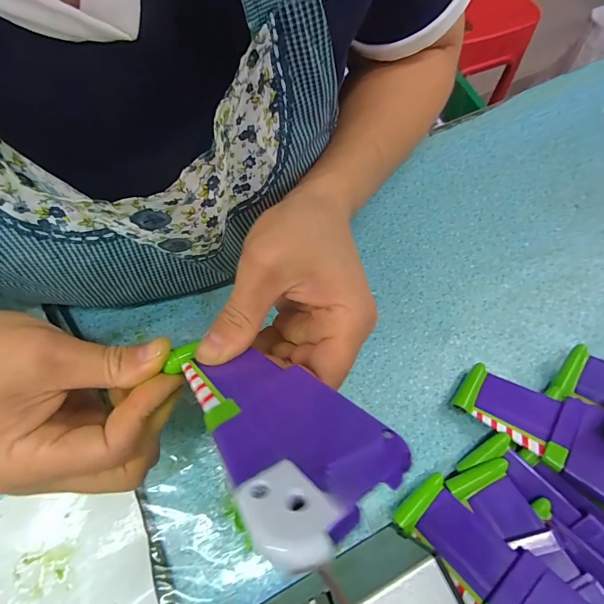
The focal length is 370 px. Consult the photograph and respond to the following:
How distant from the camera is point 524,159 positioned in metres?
0.349

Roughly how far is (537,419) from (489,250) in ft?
0.472

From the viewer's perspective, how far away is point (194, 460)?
0.237 m

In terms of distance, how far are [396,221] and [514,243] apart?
10.1 cm

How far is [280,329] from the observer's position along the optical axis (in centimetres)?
21.0

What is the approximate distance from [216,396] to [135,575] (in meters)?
0.143

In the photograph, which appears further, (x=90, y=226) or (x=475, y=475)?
(x=475, y=475)

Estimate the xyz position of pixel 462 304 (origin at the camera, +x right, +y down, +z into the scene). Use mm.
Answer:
(126, 2, 286)

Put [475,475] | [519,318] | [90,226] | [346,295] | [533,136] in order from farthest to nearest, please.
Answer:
[533,136], [519,318], [475,475], [90,226], [346,295]

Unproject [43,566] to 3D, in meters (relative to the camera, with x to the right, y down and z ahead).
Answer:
(-0.149, 0.153, 0.211)

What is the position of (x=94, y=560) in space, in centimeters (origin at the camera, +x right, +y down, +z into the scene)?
(-12.0, 15.0, 21.2)

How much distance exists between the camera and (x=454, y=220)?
12.61 inches

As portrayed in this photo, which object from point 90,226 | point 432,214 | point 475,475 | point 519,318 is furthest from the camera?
point 432,214

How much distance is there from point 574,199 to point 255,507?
14.99 inches

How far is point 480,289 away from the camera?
292 millimetres

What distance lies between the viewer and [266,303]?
171 millimetres

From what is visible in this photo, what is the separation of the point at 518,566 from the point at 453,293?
0.176 meters

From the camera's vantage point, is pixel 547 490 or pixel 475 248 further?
pixel 475 248

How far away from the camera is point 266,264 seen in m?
0.161

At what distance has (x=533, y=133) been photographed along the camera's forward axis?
14.32 inches

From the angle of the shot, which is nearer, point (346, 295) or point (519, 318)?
point (346, 295)

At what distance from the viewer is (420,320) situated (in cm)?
28.1
